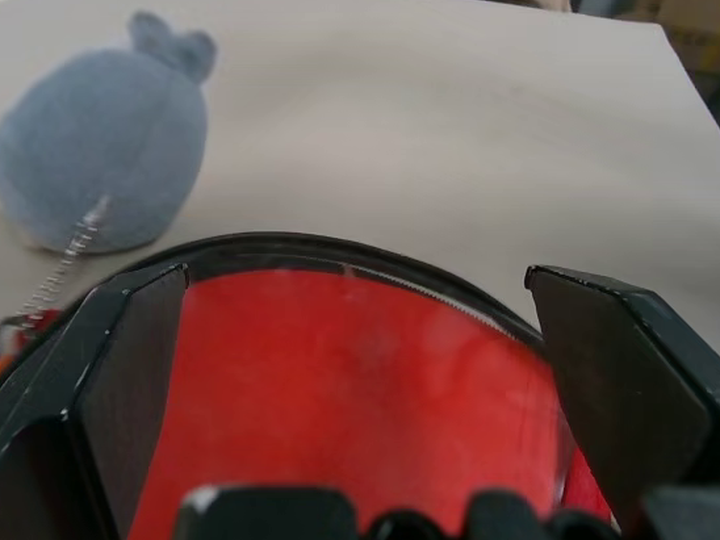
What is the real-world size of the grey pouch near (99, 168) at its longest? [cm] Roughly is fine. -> Maybe 10 centimeters.
